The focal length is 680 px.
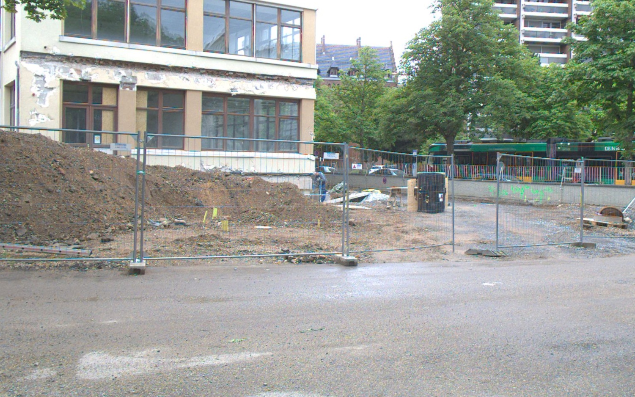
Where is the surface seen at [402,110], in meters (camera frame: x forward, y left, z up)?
(43.21, -5.43, 5.36)

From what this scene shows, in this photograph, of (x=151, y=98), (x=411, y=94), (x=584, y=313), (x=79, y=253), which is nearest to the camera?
(x=584, y=313)

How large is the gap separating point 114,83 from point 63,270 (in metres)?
19.7

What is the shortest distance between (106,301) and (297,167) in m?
25.3

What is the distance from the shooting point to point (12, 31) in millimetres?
27719

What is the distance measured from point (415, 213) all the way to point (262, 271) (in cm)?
1516

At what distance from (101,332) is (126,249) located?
18.8 ft

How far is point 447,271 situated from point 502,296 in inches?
93.6

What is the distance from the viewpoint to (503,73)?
140 ft

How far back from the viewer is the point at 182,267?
10.9 m

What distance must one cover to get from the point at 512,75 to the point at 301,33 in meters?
16.4

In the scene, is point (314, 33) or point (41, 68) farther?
point (314, 33)

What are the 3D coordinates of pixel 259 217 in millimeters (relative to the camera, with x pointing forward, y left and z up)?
(18848, 1572, -498)

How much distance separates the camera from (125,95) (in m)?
29.1

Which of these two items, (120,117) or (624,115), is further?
(624,115)

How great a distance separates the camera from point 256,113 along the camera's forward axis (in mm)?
38780

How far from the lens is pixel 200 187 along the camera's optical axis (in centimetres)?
2017

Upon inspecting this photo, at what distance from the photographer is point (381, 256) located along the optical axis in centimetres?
1287

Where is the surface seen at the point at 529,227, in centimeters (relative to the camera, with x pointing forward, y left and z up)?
(2025, -638, -82)

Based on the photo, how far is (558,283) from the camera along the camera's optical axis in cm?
994

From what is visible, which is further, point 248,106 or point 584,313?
point 248,106

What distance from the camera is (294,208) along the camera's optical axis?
20774mm

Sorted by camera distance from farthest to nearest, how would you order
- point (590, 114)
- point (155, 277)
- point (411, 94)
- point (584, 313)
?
point (590, 114) → point (411, 94) → point (155, 277) → point (584, 313)
